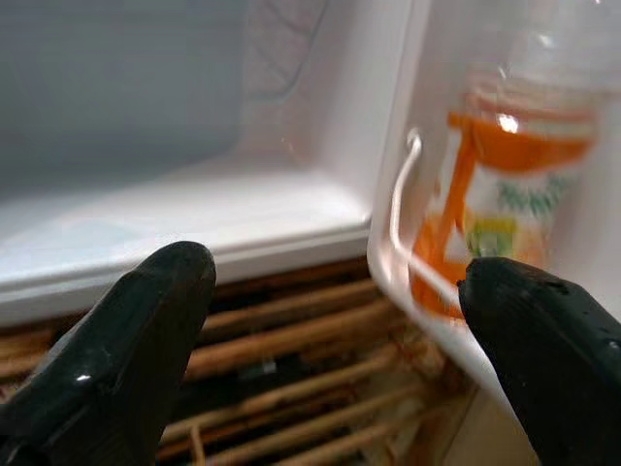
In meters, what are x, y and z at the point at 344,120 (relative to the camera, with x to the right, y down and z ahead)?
(0.029, -0.098, 0.353)

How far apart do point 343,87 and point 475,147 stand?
0.207m

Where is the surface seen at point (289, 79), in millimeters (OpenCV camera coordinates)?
(-26, -166, 430)

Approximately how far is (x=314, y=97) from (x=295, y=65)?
0.051 m

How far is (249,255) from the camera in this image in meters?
0.300

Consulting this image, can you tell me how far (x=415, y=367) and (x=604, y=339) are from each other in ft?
1.422

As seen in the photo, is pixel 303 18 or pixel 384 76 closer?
pixel 384 76

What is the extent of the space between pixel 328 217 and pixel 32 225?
0.225 m

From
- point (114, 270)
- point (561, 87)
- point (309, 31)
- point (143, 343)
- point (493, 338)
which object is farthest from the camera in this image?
point (309, 31)

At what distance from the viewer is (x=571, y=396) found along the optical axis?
66 mm

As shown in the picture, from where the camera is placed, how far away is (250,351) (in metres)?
0.267

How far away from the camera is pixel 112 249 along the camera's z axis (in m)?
0.269

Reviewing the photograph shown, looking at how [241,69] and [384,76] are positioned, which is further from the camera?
[241,69]

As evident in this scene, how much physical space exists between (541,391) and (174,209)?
0.303m

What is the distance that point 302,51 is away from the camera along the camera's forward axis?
1.318 feet

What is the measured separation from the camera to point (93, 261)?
25.9 centimetres

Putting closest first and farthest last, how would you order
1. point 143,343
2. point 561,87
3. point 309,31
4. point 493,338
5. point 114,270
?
point 143,343
point 493,338
point 561,87
point 114,270
point 309,31

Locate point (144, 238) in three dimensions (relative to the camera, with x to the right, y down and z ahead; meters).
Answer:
(-0.123, 0.007, 0.284)

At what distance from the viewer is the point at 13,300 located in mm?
244

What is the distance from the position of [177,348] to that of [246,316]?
0.699ft

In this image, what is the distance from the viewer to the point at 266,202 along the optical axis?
347 mm

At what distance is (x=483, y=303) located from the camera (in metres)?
0.091
